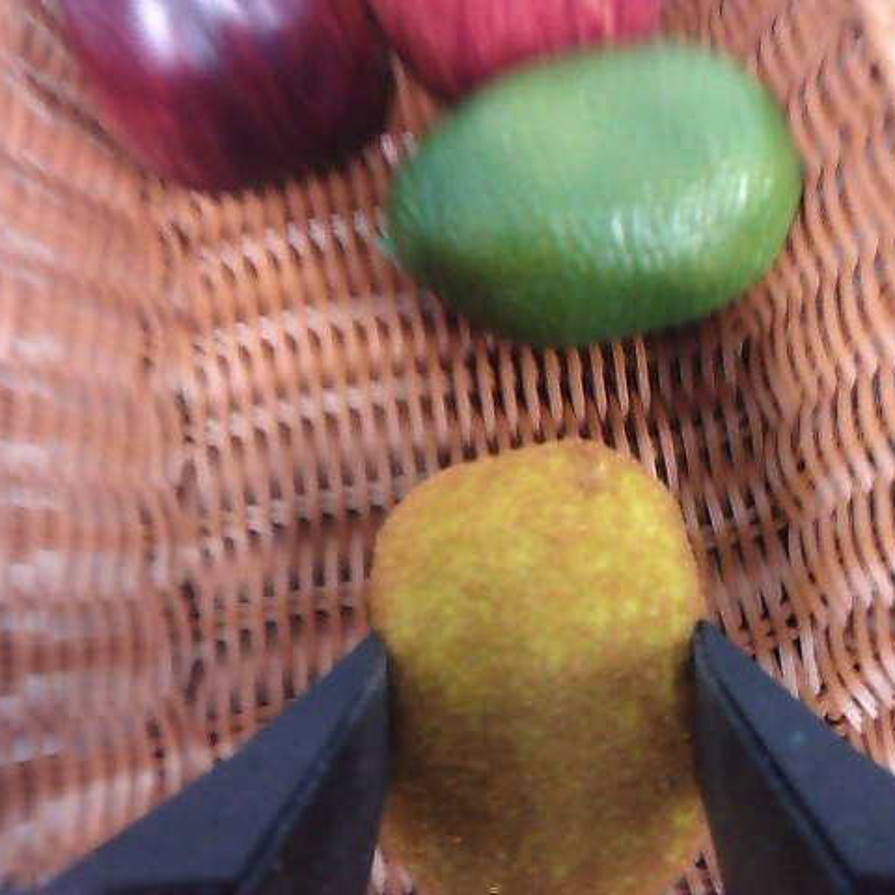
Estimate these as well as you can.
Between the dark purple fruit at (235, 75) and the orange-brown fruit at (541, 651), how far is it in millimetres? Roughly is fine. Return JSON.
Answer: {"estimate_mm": 125}
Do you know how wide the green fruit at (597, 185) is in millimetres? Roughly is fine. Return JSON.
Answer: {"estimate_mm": 55}
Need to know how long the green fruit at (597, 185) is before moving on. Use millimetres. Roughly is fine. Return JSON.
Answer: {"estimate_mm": 84}
